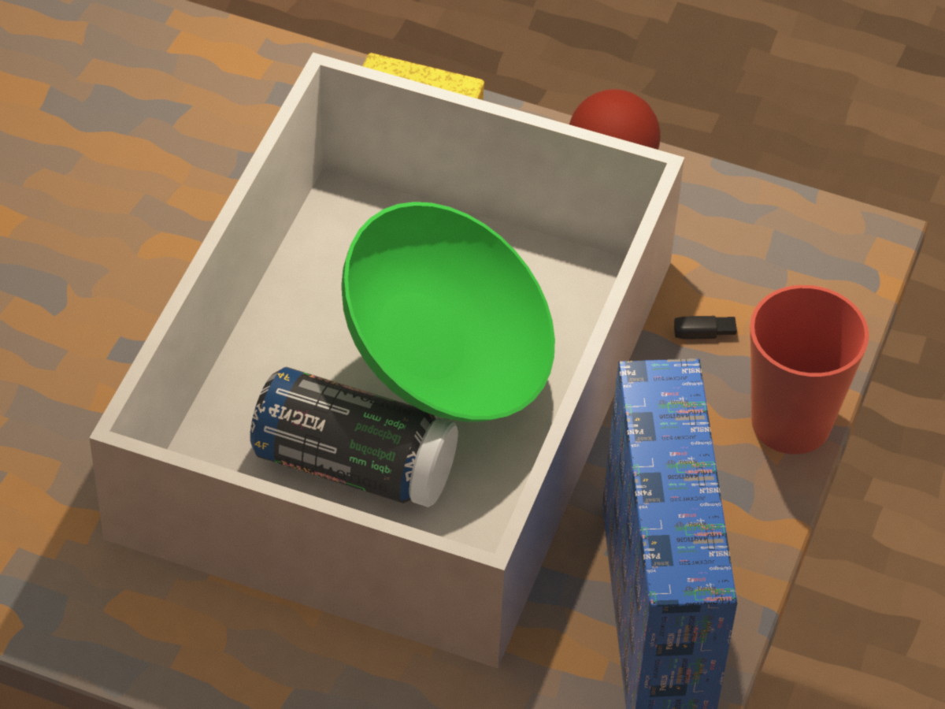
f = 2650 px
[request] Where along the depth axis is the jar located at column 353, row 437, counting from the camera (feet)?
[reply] 6.2
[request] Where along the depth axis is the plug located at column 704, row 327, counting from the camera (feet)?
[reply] 6.6
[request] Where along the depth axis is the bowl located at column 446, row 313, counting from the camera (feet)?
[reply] 6.5
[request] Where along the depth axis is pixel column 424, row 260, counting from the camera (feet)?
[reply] 6.5
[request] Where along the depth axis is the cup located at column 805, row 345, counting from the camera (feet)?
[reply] 6.4
